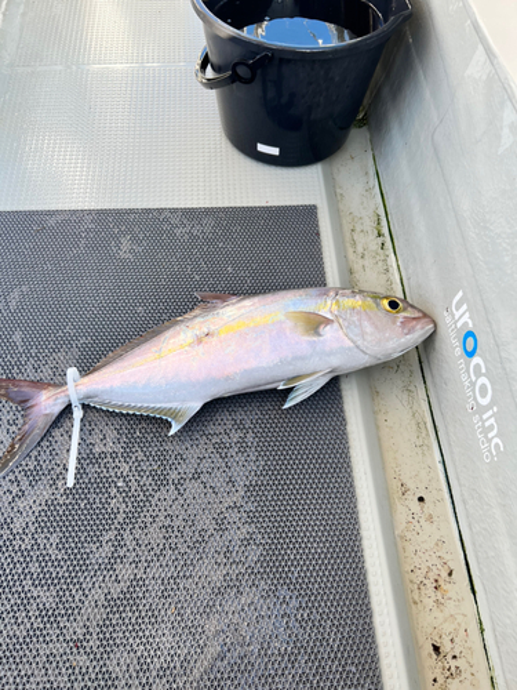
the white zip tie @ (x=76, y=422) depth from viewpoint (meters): 0.738
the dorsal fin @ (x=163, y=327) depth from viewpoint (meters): 0.758
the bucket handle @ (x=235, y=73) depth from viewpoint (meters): 0.768
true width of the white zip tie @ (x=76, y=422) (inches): 0.3
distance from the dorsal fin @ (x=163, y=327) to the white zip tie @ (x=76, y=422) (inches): 6.6
